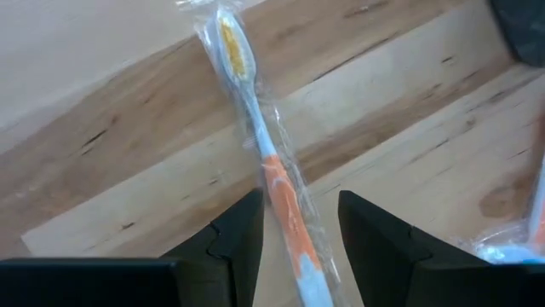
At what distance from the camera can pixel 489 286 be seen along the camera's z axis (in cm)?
3.9

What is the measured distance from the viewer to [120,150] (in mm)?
124

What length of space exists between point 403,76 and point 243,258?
124 millimetres

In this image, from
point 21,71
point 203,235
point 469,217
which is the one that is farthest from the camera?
point 469,217

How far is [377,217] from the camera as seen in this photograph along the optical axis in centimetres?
7.8

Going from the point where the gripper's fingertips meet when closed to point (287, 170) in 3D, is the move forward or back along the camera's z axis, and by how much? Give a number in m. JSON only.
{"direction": "forward", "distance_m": 0.028}

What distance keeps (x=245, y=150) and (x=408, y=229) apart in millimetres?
82

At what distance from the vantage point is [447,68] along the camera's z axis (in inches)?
5.78

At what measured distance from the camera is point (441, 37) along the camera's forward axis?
0.476ft

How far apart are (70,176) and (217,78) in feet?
0.259

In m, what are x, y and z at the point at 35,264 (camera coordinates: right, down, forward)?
(-0.030, 0.014, 0.034)

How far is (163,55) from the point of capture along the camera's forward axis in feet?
0.408

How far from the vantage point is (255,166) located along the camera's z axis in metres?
0.135

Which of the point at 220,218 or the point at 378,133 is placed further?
the point at 378,133

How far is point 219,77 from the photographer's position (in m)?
0.129

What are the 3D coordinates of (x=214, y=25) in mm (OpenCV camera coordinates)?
(-28, -60, 127)

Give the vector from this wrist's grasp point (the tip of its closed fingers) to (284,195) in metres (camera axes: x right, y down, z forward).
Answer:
(-0.005, 0.001, 0.027)

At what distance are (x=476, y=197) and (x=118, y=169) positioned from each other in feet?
0.621

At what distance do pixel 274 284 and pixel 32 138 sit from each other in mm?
130

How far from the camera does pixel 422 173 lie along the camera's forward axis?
0.149 meters

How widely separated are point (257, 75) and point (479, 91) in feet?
0.404

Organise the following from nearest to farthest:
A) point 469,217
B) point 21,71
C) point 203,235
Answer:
point 203,235, point 21,71, point 469,217

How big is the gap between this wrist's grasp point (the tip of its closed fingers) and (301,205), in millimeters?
31

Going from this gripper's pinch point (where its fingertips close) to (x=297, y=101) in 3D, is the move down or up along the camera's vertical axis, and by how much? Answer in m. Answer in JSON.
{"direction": "up", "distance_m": 0.046}

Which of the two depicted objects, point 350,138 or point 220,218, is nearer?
point 220,218

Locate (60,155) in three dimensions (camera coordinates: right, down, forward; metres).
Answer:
(-0.094, 0.000, 0.120)
